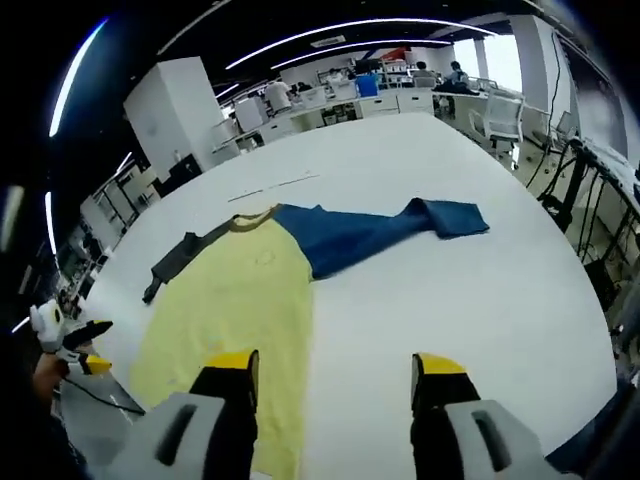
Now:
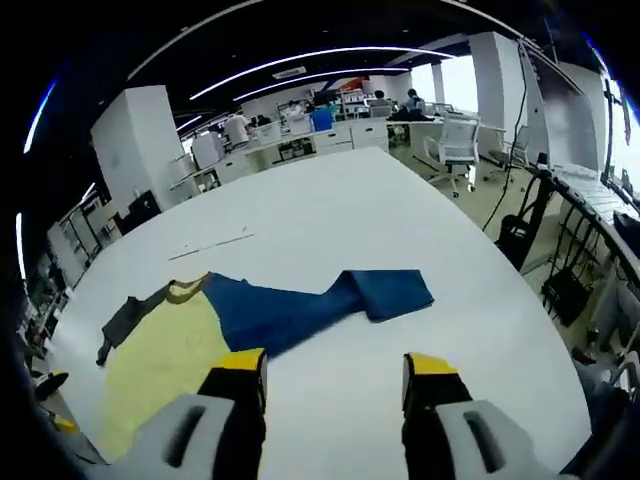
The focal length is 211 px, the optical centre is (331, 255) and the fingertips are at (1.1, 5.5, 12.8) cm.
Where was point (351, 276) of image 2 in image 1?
[421, 202]
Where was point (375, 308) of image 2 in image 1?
[443, 227]
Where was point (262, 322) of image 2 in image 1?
[341, 237]
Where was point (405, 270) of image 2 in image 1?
[464, 203]
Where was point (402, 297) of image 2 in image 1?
[464, 222]
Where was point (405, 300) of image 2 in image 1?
[467, 225]
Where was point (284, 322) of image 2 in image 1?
[363, 236]
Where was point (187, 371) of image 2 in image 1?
[255, 288]
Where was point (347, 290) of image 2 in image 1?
[417, 213]
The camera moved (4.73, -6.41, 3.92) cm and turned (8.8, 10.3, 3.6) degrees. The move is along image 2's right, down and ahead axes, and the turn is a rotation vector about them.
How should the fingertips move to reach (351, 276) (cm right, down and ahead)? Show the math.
Same point in image 1: (421, 202)
Lens distortion: too large to triangulate
Depth by eye: about 26.9 cm
Right of the camera = (x - centre x) * depth / focal length = (351 - 331) * 26.9 / 211 = 2.5 cm
Down from the camera = (y - centre y) * depth / focal length = (276 - 255) * 26.9 / 211 = 2.7 cm
From the fingertips = (right, down, depth) - fingertips = (2.5, 2.7, 26.9) - (1.1, 5.5, 12.8) = (1.4, -2.8, 14.1) cm
Between the fingers? no
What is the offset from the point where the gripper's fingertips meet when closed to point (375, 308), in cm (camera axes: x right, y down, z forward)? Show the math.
Same point in image 1: (443, 227)
Lens distortion: too large to triangulate
Depth by eye: about 23.1 cm
Right of the camera: about 5.0 cm
Down from the camera: about 6.1 cm
From the fingertips = (right, down, depth) - fingertips = (5.0, 6.1, 23.1) - (1.1, 5.5, 12.8) = (3.9, 0.6, 10.3) cm
Between the fingers? no
